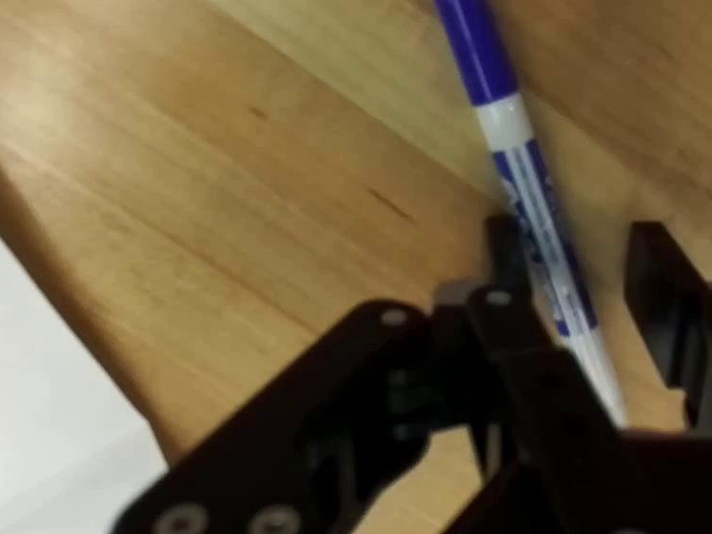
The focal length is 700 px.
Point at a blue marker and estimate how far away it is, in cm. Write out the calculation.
Pixel: (520, 158)
Edges: (496, 167), (540, 152)
Apparent size = √((540 − 496)² + (167 − 152)²) = 46 px
Actual size ≈ 1.1 cm
Distance from the camera = focal length × actual size ÷ apparent size = 700 × 1.1 ÷ 46 = 16.7 cm
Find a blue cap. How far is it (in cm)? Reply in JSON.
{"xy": [460, 2], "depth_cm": 15.2}
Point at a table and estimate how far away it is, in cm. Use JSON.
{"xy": [273, 183], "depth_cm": 16.3}
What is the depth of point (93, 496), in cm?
16.7
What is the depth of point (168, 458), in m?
0.172
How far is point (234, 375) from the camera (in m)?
0.170
